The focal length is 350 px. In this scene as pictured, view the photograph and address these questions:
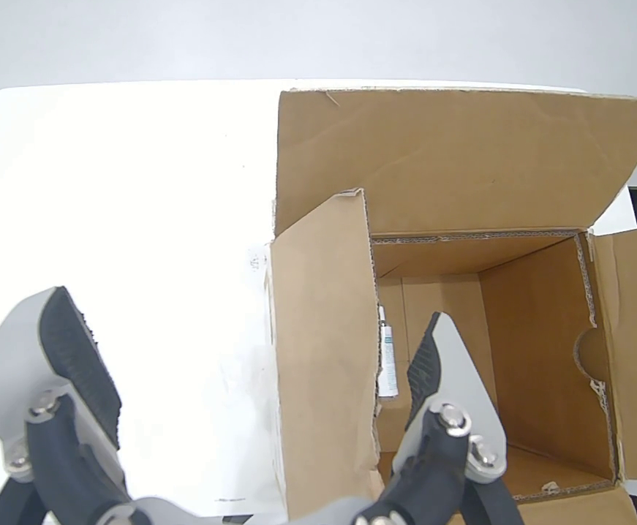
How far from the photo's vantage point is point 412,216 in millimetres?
324

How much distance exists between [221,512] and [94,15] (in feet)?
2.51

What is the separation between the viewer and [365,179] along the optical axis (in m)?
0.29

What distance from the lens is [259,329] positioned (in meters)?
0.45

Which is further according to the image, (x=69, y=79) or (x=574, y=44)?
(x=574, y=44)

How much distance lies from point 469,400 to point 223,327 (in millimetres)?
383

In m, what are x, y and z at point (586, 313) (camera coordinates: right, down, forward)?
(0.257, 0.050, 0.369)

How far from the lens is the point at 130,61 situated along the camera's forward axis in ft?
1.70

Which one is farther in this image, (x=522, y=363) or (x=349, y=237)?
(x=522, y=363)

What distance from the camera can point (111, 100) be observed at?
19.13 inches

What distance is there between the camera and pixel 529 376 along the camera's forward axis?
432mm

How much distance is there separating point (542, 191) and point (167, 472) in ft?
1.60

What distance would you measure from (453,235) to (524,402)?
9.44 inches

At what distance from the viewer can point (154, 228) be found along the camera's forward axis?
450mm

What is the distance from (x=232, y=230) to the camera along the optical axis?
473 mm

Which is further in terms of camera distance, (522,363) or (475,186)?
(522,363)

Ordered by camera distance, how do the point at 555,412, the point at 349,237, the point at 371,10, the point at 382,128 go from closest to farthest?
the point at 349,237 → the point at 382,128 → the point at 555,412 → the point at 371,10

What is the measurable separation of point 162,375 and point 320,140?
333 mm

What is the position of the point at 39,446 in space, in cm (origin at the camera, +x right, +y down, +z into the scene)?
(-5.7, 3.8, 5.8)

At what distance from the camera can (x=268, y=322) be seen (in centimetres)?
45.0

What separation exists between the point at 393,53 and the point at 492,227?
404 millimetres

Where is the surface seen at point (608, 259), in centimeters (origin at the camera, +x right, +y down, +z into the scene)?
(27.1, -0.2, 36.5)

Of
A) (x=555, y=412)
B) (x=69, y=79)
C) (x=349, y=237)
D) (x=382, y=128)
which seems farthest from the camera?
(x=69, y=79)
